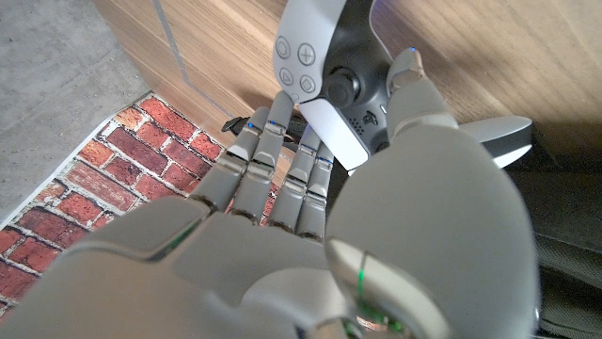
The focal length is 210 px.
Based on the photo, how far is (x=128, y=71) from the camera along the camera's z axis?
600mm

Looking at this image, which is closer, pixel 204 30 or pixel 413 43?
pixel 413 43

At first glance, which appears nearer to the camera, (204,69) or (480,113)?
(480,113)

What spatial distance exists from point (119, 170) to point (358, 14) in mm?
820

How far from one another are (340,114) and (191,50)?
374mm

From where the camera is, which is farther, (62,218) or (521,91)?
(62,218)

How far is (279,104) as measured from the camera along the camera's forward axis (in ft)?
0.434

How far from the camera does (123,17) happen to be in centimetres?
41.5

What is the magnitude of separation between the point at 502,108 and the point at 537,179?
57 millimetres

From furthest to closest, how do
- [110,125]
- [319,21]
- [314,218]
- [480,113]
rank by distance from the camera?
[110,125] → [480,113] → [314,218] → [319,21]

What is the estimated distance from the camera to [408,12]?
0.511ft

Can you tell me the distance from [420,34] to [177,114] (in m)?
0.772

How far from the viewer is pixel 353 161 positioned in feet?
0.456

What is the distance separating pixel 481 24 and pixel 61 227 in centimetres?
94.8

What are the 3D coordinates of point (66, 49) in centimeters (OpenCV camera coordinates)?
(-51.1, -25.2, 44.9)

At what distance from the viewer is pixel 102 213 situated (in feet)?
2.054

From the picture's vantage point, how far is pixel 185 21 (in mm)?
314

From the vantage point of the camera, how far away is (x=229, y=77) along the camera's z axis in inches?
14.42

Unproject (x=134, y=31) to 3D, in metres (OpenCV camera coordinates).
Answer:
(-0.357, -0.281, 0.438)

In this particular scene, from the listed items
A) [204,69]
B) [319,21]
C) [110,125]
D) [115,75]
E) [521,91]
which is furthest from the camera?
[110,125]

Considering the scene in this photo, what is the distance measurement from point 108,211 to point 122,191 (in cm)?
6.3

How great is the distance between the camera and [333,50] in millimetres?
99

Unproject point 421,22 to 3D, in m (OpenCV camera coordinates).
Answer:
(0.088, -0.106, 0.156)
